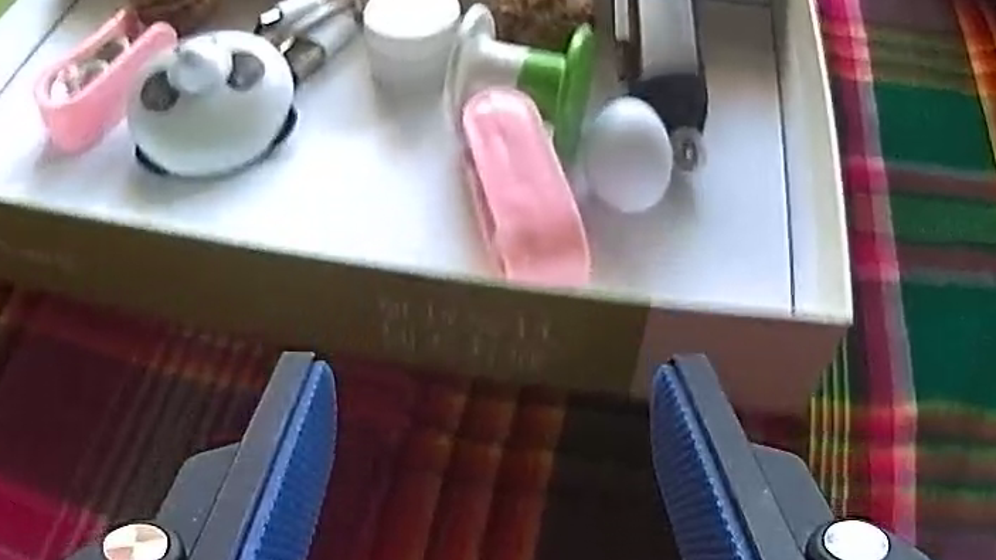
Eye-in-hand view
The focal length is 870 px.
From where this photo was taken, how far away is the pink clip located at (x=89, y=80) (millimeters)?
about 237 mm

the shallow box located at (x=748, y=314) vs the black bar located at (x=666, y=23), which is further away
the black bar

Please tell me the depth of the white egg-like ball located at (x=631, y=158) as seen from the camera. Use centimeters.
about 19.5 cm

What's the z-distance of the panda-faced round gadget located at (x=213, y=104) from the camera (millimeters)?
about 217 mm

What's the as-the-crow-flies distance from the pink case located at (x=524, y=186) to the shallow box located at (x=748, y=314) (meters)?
about 0.059 m

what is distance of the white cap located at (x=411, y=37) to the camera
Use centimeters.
about 23.0 cm

